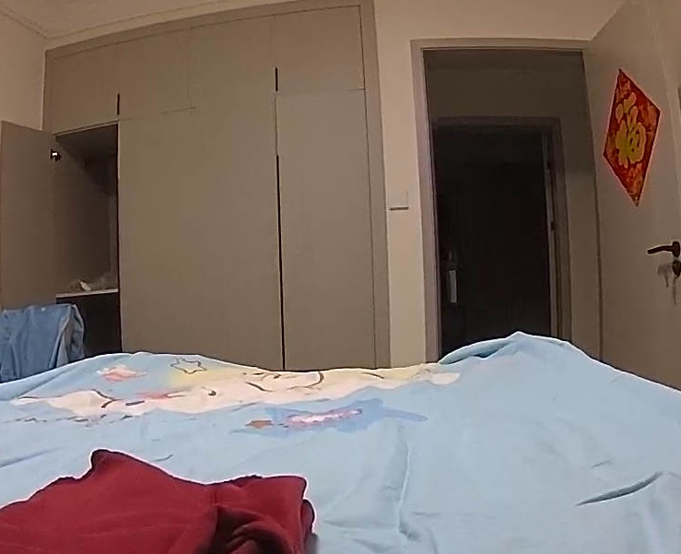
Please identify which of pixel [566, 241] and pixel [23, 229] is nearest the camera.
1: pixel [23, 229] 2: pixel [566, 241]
1
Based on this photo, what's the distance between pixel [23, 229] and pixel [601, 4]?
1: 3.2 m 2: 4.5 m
1
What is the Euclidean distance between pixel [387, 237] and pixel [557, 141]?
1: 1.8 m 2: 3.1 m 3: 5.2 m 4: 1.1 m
1
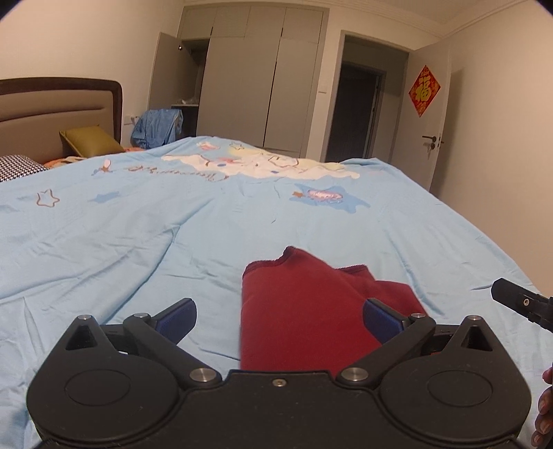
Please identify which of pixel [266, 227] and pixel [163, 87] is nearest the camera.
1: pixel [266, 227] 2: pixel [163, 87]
1
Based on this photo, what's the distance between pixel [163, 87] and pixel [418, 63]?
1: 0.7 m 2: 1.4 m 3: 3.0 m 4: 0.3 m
3
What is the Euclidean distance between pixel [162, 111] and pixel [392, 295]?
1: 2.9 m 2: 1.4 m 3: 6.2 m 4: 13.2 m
1
